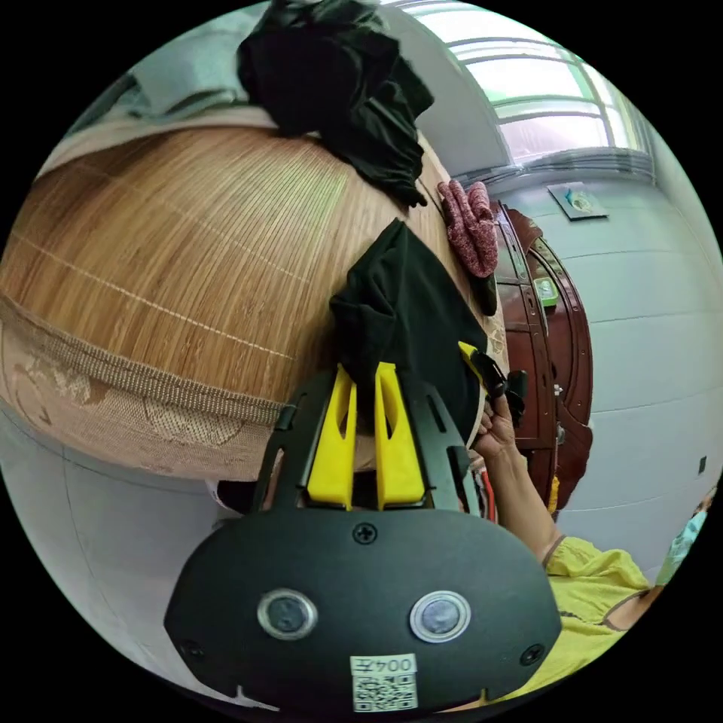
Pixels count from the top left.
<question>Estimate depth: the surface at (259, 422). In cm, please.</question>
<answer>Maybe 16.0 centimetres.</answer>
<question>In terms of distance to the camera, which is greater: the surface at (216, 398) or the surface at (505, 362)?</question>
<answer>The surface at (505, 362) sits farther back.</answer>
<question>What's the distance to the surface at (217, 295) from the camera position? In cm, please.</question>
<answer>Close to 12.9 centimetres.</answer>
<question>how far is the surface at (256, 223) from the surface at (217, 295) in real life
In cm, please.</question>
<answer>Close to 7.9 centimetres.</answer>
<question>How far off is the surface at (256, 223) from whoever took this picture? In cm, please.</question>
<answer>14.9 centimetres or so.</answer>
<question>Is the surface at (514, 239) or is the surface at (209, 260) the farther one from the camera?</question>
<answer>The surface at (514, 239), it's more distant.</answer>
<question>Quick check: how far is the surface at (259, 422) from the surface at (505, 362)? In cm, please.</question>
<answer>I'd say 116.5 centimetres.</answer>
